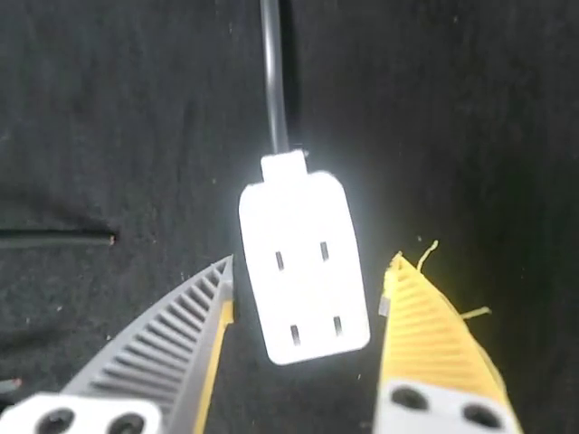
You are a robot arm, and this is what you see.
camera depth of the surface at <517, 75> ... 12.2cm
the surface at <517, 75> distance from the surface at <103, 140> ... 12.3cm
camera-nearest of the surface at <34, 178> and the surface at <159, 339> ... The surface at <159, 339>
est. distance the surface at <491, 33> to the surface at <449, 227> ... 5.8cm
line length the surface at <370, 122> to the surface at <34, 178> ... 10.0cm
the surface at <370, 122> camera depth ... 12.2cm
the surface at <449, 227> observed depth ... 13.1cm
